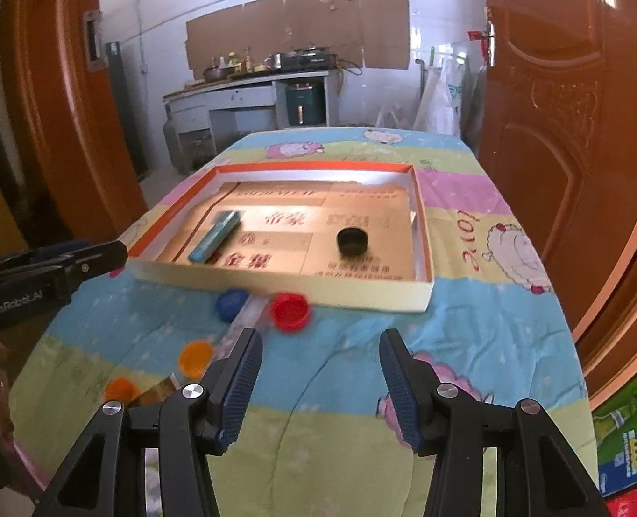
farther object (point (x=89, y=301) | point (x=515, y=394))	point (x=89, y=301)
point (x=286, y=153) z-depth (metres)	0.530
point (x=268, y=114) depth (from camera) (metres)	1.887
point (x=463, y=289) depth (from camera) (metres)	0.230
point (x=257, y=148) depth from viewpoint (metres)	0.578
